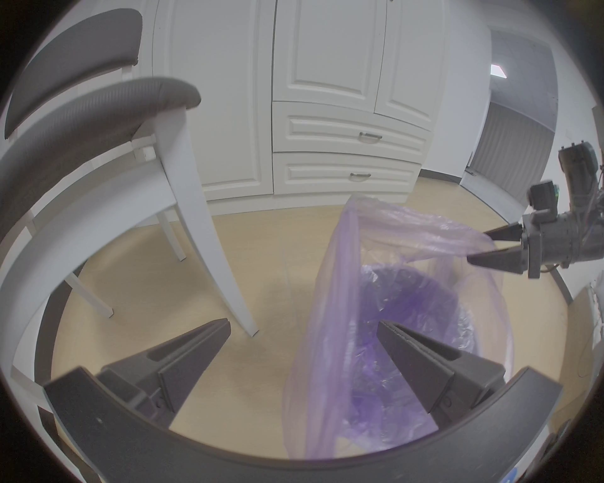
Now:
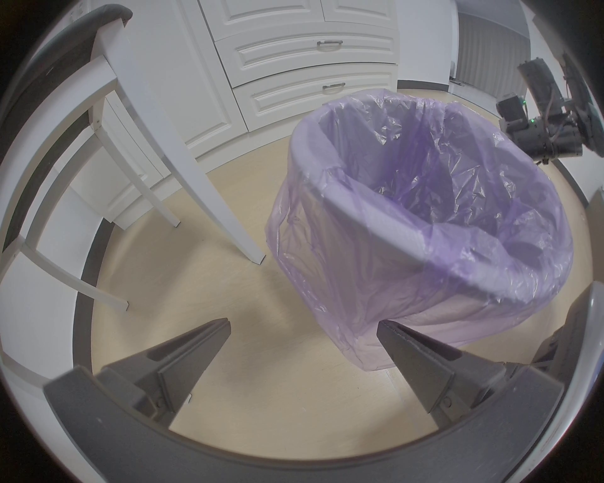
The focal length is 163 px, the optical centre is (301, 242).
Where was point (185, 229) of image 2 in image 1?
[188, 267]
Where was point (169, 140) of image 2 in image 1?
[216, 262]
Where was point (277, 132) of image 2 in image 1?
[298, 201]
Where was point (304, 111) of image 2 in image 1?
[327, 191]
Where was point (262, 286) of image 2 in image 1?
[248, 357]
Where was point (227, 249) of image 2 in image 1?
[224, 310]
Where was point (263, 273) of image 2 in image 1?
[252, 345]
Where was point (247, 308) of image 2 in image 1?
[231, 371]
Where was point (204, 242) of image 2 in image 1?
[203, 292]
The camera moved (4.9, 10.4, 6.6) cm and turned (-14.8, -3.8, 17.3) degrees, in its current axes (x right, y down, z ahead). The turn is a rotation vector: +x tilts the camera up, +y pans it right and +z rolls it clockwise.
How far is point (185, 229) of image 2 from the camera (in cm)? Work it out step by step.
Match in image 1: (188, 267)
Lens distortion: too large to triangulate
Estimated depth ≈ 45.1 cm
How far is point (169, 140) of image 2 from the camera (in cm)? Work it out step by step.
Match in image 1: (216, 262)
Lens distortion: too large to triangulate
Estimated depth ≈ 11.6 cm
